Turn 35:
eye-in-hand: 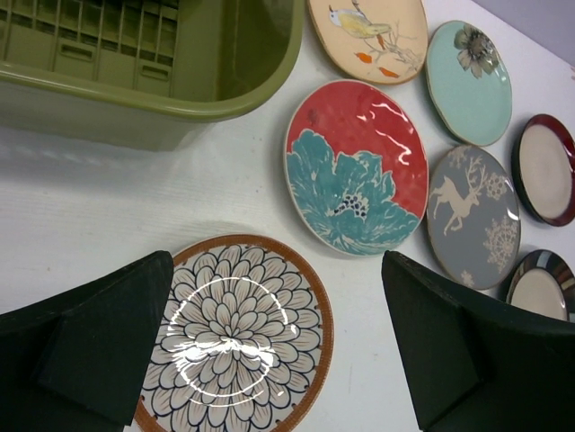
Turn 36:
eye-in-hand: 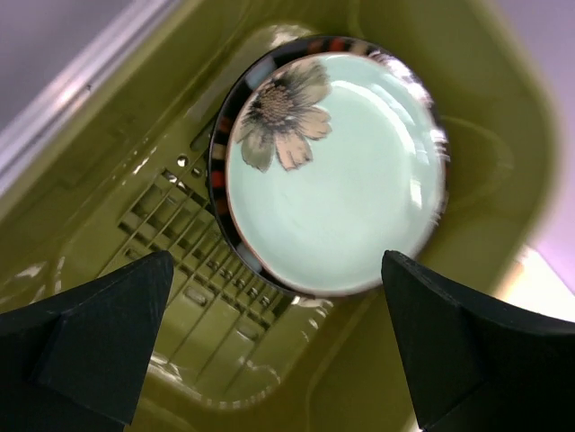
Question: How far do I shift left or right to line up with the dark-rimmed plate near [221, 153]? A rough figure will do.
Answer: Approximately 5 cm left.

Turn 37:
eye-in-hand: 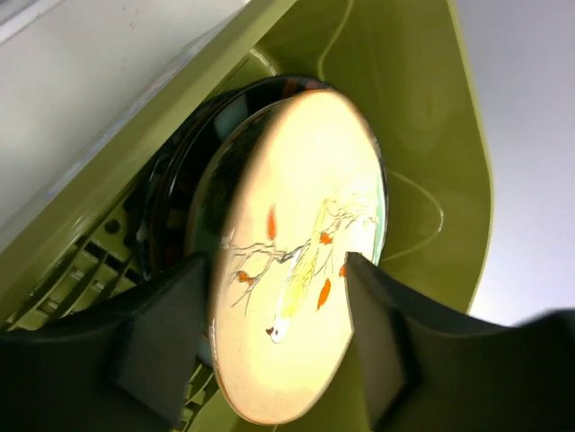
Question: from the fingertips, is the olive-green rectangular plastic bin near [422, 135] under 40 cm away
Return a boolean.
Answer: True

